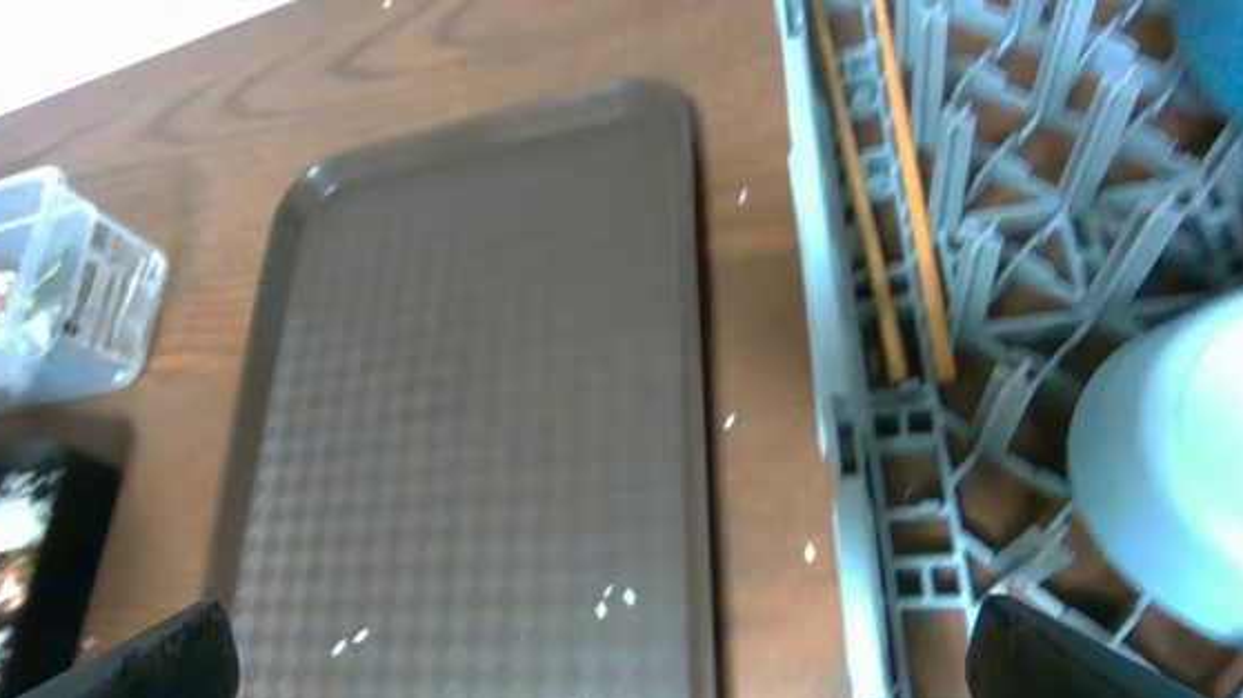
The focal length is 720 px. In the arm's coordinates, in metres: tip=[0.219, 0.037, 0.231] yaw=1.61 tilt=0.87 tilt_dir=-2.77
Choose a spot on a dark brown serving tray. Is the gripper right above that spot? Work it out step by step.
Dark brown serving tray: at (463, 576)
Going straight down, the gripper lands at: (808, 678)
Gap right in the image ≈ -0.169 m
Gap up in the image ≈ 0.048 m
Image right, in the arm's axes = (cos(yaw), sin(yaw)) = (cos(1.61), sin(1.61)) = (-0.039, 0.999)
Image up, in the arm's axes = (-sin(yaw), cos(yaw)) = (-0.999, -0.039)
Move = gap right * image right + gap up * image up = -0.169 * (-0.039, 0.999) + 0.048 * (-0.999, -0.039) = (-0.041, -0.171) m
Target = tip + move = (0.219, 0.037) + (-0.041, -0.171) = (0.178, -0.134) m
Length of the move = sqrt((-0.041)^2 + (-0.171)^2) = 0.176 m
Lined up (within 0.02 m)? 0.176 >= 0.02, so no
